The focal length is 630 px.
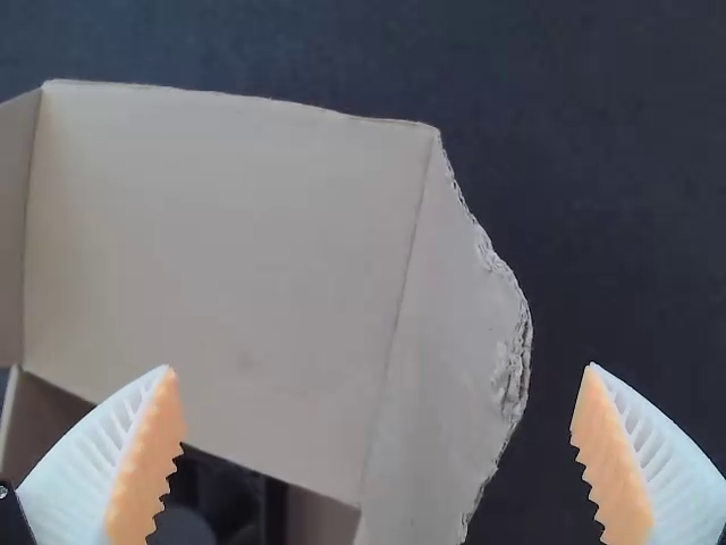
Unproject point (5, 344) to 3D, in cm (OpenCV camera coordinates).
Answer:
(-15.7, 2.5, 22.3)

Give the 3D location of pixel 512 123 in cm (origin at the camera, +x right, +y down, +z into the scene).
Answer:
(7.7, -8.9, 32.6)

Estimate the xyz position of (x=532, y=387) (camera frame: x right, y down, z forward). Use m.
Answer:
(0.077, 0.049, 0.290)

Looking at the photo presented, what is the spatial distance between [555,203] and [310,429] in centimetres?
18.2

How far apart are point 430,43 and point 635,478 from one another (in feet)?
1.012

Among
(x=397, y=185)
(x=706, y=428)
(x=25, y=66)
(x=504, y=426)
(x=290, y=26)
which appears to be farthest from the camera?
(x=25, y=66)

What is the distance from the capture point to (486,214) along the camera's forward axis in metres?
0.315

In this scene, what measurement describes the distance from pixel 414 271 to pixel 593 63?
0.231m

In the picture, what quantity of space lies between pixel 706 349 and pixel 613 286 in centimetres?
6.2

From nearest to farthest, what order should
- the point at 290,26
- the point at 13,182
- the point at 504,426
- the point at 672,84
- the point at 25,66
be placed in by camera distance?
1. the point at 504,426
2. the point at 13,182
3. the point at 672,84
4. the point at 290,26
5. the point at 25,66

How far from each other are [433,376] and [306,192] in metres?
0.075

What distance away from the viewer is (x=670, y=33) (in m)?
0.324

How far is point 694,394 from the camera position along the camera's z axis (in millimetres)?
273

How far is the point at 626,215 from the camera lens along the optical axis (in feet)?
0.991

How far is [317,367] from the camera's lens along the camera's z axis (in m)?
0.198

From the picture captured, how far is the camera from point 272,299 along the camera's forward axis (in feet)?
0.652

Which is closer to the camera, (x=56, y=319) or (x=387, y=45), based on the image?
(x=56, y=319)

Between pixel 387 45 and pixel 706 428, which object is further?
pixel 387 45

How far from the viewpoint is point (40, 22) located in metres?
0.429

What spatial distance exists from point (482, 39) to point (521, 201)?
0.109m

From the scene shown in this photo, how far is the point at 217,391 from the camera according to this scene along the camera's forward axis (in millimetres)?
209

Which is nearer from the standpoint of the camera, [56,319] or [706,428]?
[56,319]

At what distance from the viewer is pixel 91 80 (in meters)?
0.391
